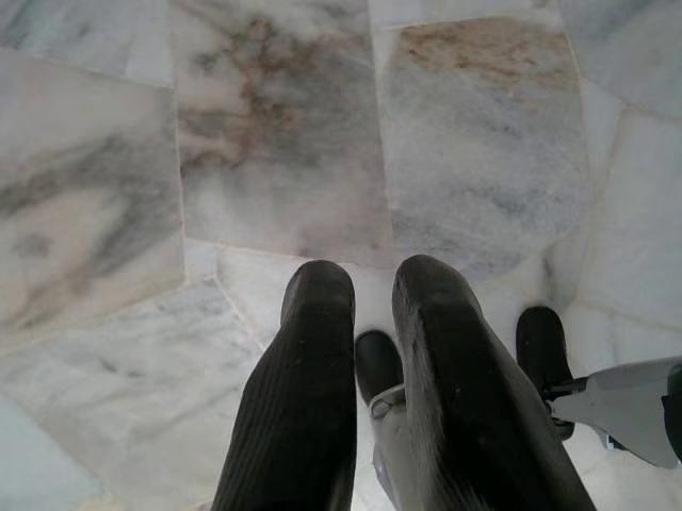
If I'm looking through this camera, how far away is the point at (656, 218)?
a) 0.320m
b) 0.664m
b)
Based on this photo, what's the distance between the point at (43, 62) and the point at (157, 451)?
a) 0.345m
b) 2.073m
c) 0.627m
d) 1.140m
c)
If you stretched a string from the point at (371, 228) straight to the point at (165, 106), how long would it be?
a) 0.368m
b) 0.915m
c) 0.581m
a)
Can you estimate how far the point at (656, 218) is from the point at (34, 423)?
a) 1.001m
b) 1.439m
a)
